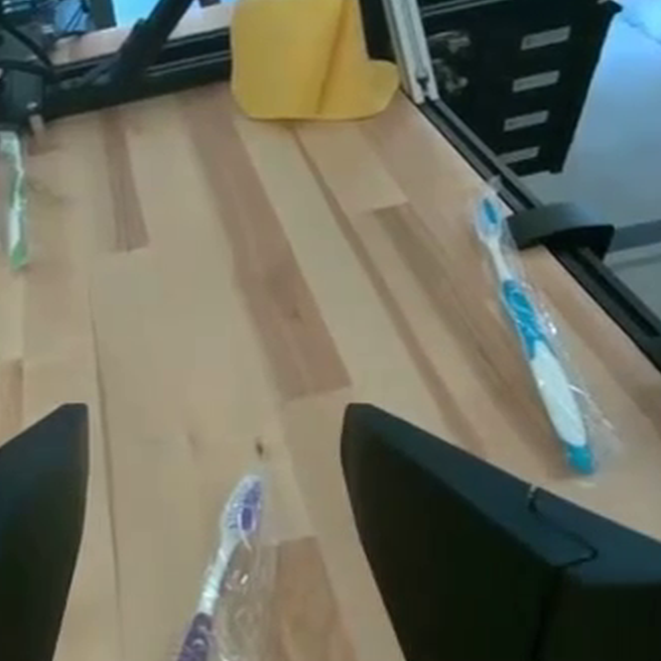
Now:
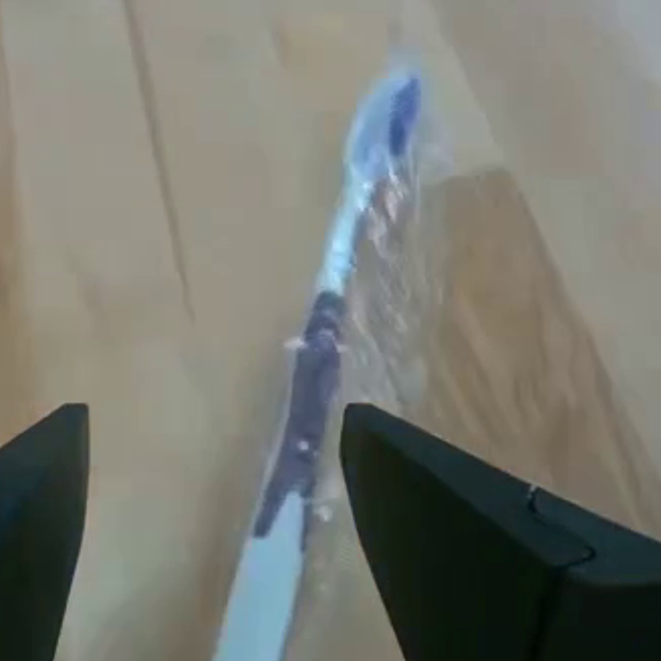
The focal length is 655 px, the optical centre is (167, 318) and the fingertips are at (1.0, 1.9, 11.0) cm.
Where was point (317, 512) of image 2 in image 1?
out of view
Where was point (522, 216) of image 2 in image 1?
[320, 572]
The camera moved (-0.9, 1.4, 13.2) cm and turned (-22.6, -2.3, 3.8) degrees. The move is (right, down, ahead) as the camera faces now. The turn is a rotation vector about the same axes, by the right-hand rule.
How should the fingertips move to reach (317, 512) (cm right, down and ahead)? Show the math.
Same point in image 1: out of view, so can't triangulate
Depth ~ 14.8 cm
Right of the camera = (x - centre x) * depth / focal length = (317 - 167) * 14.8 / 655 = 3.4 cm
Down from the camera = (y - centre y) * depth / focal length = (512 - 318) * 14.8 / 655 = 4.4 cm
Offset = (right, down, depth) - fingertips = (3.4, 4.4, 14.8) - (1.0, 1.9, 11.0) = (2.4, 2.5, 3.8) cm
Between the fingers? no
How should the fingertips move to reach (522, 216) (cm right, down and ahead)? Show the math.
Same point in image 1: (320, 572)
Lens distortion: small
Without the rotation = (320, 572) rotated by (22.6, 2.3, -3.8) degrees = (345, 292)
Parallax in x = 345 - 522 = -177 px
Pixels from centre = 345 - 167 = 178 px
Depth = (focal length * move right - pixels from centre * move ahead) / parallax = (655 * (-0.9) - 178 * 13.2) / (-177) = (-589.5 - 2349.6) / (-177) = -2939.1 / (-177) = 16.6 cm
Right of the camera = (x - centre x) * depth / focal length = (522 - 167) * 16.6 / 655 = 9.0 cm
Down from the camera = (y - centre y) * depth / focal length = (216 - 318) * 16.6 / 655 = -2.6 cm
Offset = (right, down, depth) - fingertips = (9.0, -2.6, 16.6) - (1.0, 1.9, 11.0) = (8.0, -4.5, 5.6) cm
Between the fingers? no
